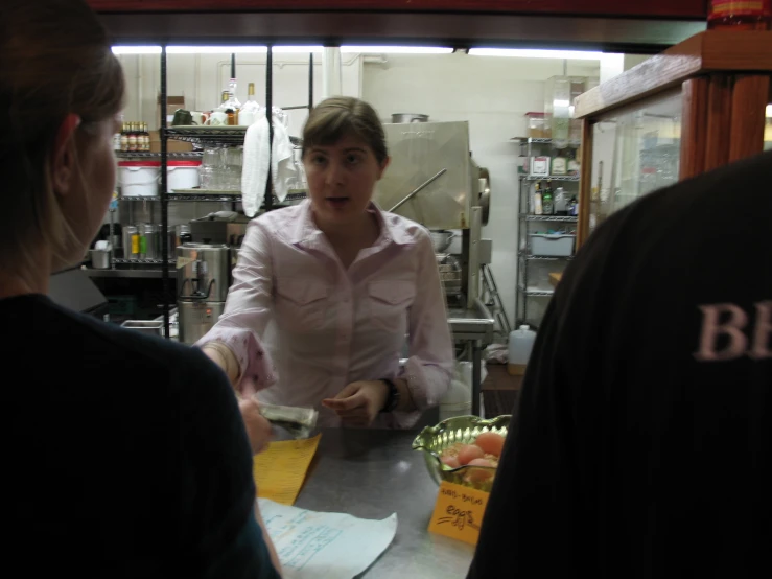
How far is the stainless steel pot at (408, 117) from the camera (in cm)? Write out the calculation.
Edge pixels: (391, 118), (429, 118)
Real span: about 36.3 cm
Apparent span = 429 - 391 = 38 px
Focal length: about 650 px
Depth = focal length * real span / apparent span = 650 * 36.3 / 38 = 620.9 cm
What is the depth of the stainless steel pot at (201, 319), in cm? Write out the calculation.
Edge pixels: (177, 307), (223, 307)
Real span: about 29.9 cm
Apparent span = 223 - 177 = 46 px
Depth = focal length * real span / apparent span = 650 * 29.9 / 46 = 422.5 cm
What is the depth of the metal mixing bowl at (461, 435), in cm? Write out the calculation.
Edge pixels: (416, 435), (505, 434)
Real span: about 19.1 cm
Apparent span = sqrt((505 - 416)^2 + (435 - 434)^2) = 89 px
Depth = focal length * real span / apparent span = 650 * 19.1 / 89 = 139.5 cm
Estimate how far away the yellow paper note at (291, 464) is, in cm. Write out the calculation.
Edge pixels: (287, 440), (287, 505)
Real span: about 13.8 cm
Apparent span = 505 - 440 = 65 px
Depth = focal length * real span / apparent span = 650 * 13.8 / 65 = 138.0 cm
